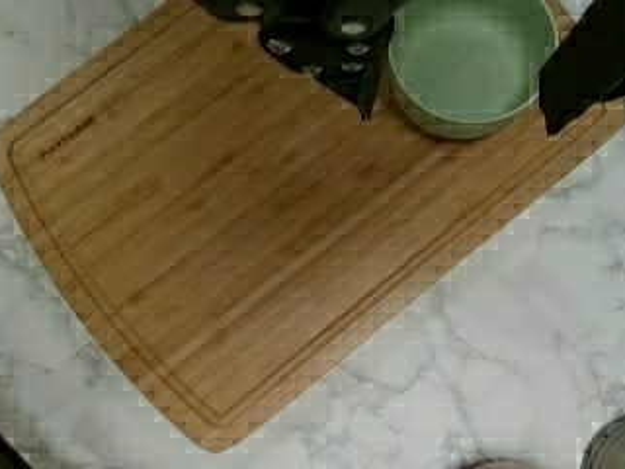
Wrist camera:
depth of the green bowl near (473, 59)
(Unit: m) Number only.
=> 0.438
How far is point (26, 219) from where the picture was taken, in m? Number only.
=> 0.453
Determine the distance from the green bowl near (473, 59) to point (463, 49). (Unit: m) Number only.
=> 0.010
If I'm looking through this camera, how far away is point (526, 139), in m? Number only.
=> 0.439
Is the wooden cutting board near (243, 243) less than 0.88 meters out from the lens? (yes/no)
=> Yes
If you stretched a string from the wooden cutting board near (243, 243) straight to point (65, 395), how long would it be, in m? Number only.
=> 0.168
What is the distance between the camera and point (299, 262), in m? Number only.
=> 0.434
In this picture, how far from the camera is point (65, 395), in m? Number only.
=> 0.446
